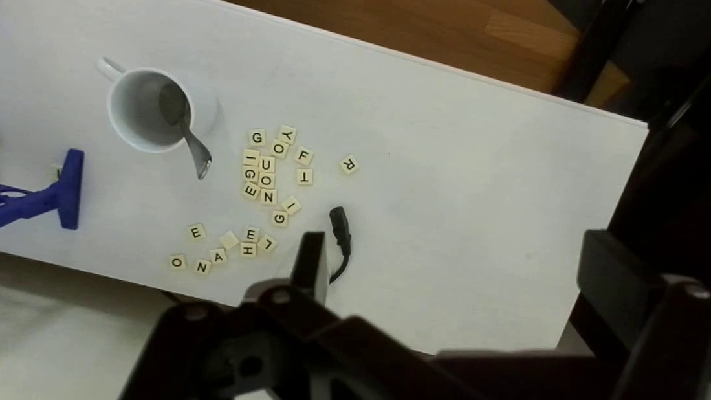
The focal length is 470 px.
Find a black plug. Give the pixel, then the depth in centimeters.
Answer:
(339, 226), 57.3 centimeters

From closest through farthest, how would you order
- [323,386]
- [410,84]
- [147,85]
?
[323,386] < [147,85] < [410,84]

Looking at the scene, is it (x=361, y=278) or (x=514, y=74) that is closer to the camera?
(x=361, y=278)

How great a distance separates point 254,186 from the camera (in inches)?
22.60

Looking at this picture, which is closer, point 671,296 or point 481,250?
point 671,296

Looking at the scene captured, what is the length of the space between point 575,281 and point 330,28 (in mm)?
816

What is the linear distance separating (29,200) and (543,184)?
57.5cm

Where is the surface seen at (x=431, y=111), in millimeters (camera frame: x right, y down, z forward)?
(89, -103, 551)

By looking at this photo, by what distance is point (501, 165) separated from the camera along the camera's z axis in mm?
569

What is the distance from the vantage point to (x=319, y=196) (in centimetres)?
58.0

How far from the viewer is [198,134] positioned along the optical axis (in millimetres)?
540

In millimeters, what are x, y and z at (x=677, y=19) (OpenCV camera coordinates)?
(756, -424, 1090)

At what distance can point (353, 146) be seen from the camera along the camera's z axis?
56.3cm

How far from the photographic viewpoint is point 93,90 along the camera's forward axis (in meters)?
0.550

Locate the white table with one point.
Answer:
(467, 149)

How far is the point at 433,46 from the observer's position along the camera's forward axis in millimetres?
1151

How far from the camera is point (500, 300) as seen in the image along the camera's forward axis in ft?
2.049

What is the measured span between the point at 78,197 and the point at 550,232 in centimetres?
58.1

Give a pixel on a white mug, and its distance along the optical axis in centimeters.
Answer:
[151, 110], 51.2 centimeters
